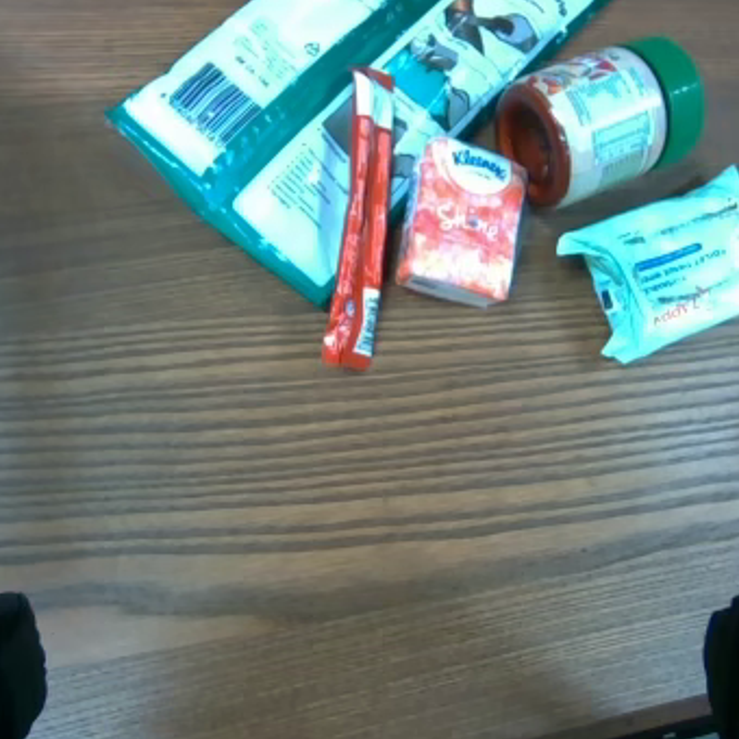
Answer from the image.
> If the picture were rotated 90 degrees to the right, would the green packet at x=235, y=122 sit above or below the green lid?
above
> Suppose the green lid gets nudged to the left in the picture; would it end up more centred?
yes
